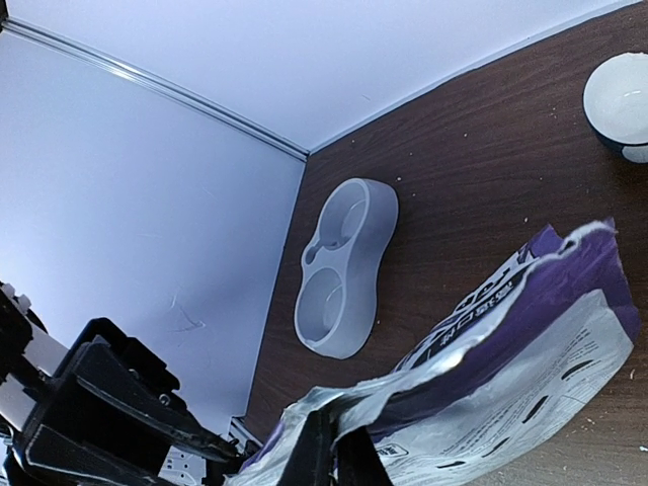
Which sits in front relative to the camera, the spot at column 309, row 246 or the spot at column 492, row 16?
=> The spot at column 492, row 16.
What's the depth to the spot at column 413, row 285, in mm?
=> 460 millimeters.
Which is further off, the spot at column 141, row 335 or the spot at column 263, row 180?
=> The spot at column 263, row 180.
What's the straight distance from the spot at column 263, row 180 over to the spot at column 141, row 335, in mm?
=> 491 millimeters.
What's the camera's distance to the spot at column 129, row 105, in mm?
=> 689 millimeters.
